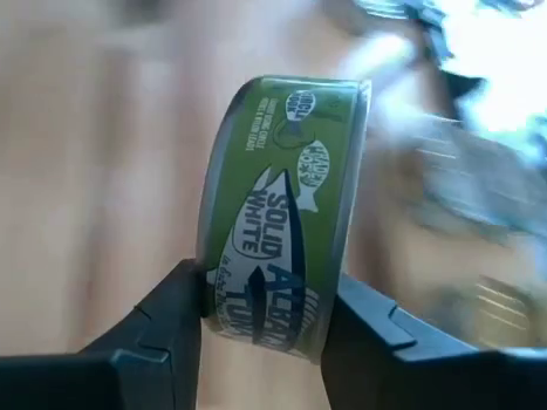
[request] Say the depth of the tin. Measure in centimetres.
[reply] 8.2cm
[request] Length of the tin (longest side) in centimetres?
[reply] 6.6cm
[request] Is the tin more than 4.4cm wide, edge to edge? Write 1 for yes and 0 for no.
[reply] 0
